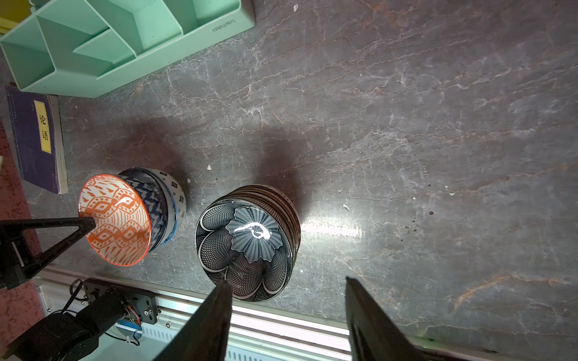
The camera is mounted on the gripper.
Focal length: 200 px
jaw tips to the dark lobed flower bowl at <246, 247> forward along the tool axis ... 136 mm
lateral gap from the fingertips to the dark lobed flower bowl at <246, 247> ... Left: 53 mm
